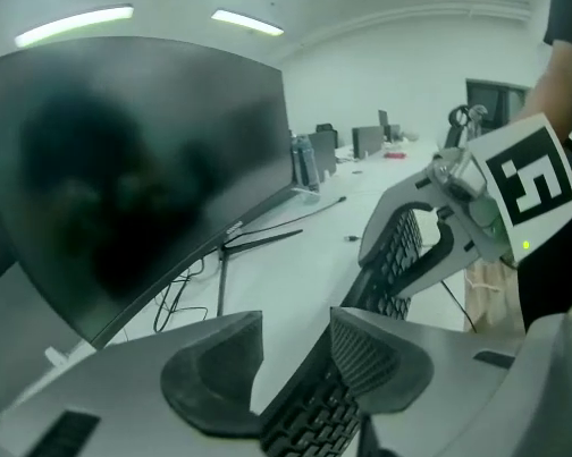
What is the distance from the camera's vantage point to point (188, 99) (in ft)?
0.707

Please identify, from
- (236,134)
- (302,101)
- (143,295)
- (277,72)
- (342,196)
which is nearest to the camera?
(143,295)

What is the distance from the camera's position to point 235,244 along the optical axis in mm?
465

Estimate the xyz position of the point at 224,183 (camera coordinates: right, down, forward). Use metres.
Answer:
(-0.119, -0.087, 0.316)

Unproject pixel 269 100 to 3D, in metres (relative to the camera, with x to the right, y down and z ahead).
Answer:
(-0.047, -0.334, 0.385)

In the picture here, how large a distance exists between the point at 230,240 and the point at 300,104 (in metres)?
3.796

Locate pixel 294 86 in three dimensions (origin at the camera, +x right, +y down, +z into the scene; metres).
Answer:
(0.137, -2.987, 2.988)

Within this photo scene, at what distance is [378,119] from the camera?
2512 millimetres

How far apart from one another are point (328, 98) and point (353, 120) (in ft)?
2.211

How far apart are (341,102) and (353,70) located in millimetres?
638

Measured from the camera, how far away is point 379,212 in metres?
0.153

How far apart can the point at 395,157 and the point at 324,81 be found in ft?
9.105

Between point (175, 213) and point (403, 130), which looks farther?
point (403, 130)

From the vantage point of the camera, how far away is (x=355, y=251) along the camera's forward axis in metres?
0.367

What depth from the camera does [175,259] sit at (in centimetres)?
24.5

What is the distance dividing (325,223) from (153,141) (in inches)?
17.11

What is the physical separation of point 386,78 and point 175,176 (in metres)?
3.560

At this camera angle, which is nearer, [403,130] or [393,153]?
[393,153]

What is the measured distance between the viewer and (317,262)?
362 millimetres

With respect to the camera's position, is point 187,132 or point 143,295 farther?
point 187,132

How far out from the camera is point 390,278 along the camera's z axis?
171mm

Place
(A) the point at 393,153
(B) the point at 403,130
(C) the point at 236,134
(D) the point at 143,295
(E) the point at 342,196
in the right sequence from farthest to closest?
1. (B) the point at 403,130
2. (A) the point at 393,153
3. (E) the point at 342,196
4. (C) the point at 236,134
5. (D) the point at 143,295

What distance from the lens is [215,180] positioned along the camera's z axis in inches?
11.65
